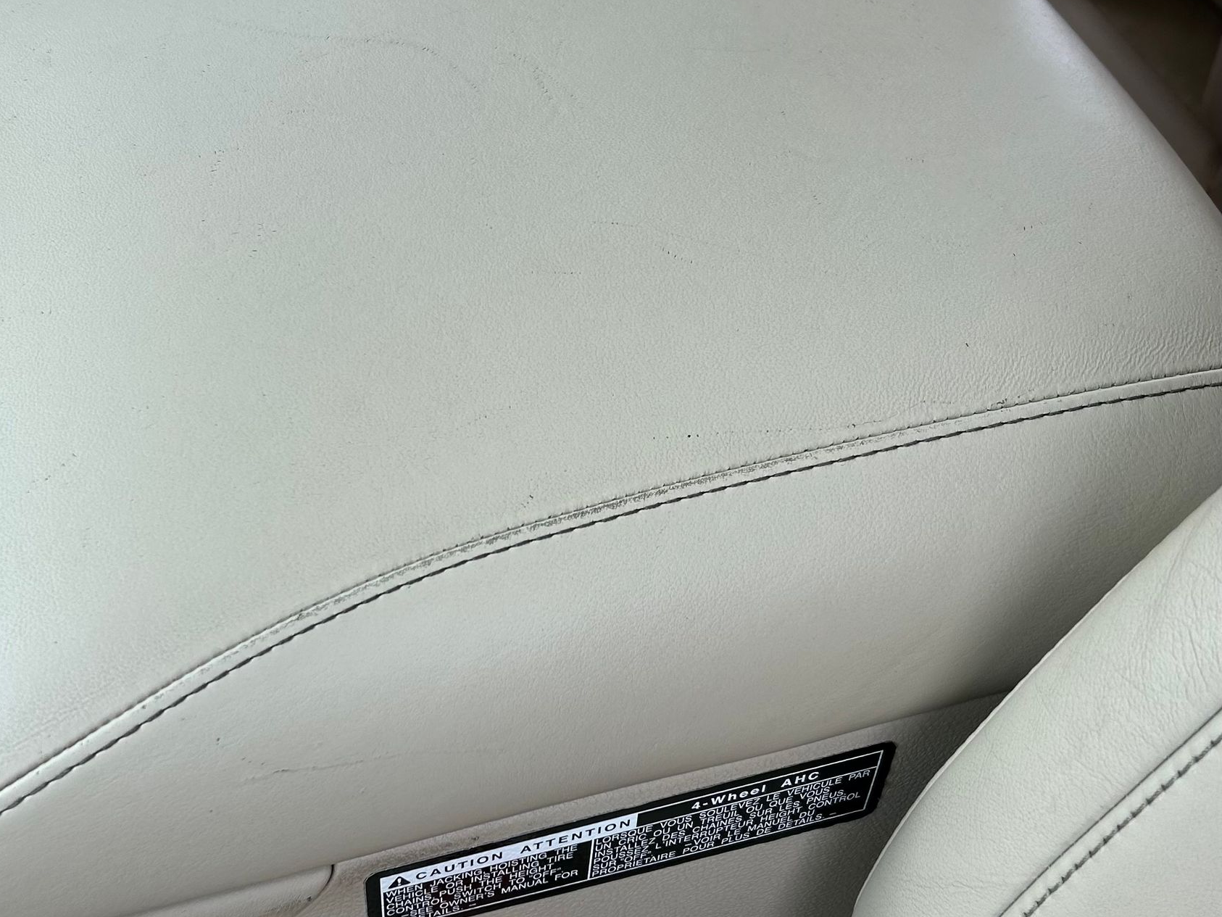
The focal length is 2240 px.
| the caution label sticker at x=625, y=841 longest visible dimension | 112 millimeters |
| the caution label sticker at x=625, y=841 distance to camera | 468 millimeters |
